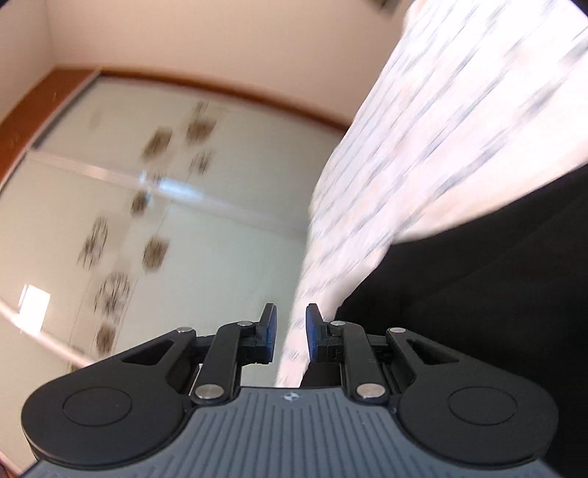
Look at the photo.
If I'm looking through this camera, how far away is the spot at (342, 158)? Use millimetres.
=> It's about 675 millimetres away.
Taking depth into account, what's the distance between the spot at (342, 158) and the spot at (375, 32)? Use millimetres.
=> Estimated: 870 millimetres.
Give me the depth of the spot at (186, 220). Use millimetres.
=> The camera is 1025 millimetres from the spot at (186, 220).
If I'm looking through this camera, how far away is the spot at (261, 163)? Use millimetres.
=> 1266 millimetres.
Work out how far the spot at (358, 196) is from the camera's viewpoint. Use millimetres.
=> Somewhere near 493 millimetres.
